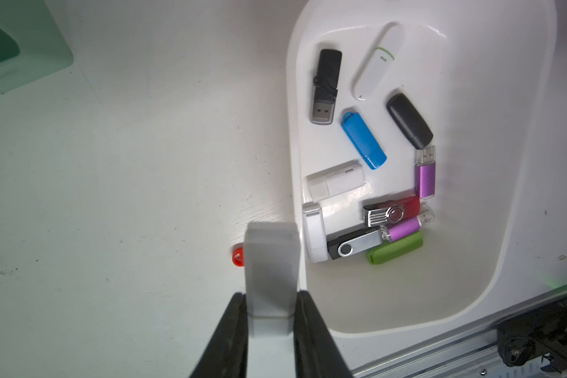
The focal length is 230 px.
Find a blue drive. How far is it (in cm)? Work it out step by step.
Position in the image: (354, 126)
Opposite edges: (346, 113), (379, 166)
Size in pixels = sqrt((379 - 346)^2 + (166 - 113)^2) = 62 px
True size ≈ 5.5 cm
Distance = focal length * true size / size in pixels = 230 * 5.5 / 62 = 20.4 cm
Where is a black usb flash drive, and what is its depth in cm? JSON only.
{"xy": [326, 77], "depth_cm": 18.9}
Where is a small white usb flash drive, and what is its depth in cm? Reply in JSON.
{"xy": [384, 53], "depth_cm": 19.2}
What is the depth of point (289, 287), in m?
0.09
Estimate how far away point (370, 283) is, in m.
0.24
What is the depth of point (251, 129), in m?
0.20
